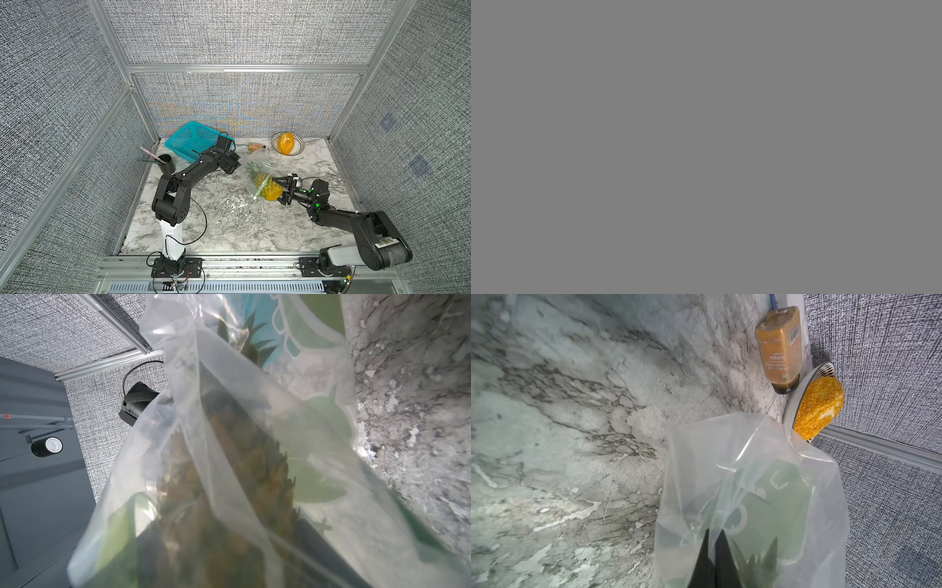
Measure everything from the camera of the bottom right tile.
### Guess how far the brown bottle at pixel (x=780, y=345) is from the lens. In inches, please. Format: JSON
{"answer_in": 8.3}

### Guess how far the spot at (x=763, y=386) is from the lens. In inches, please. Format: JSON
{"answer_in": 10.9}

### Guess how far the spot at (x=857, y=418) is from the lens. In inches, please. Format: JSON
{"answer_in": 21.0}

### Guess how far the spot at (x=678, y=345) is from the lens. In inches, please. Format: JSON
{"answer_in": 6.2}

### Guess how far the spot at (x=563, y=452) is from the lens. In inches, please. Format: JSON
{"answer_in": 5.1}

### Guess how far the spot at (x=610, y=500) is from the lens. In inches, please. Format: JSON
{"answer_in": 6.7}

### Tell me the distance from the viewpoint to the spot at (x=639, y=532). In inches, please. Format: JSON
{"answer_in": 8.2}

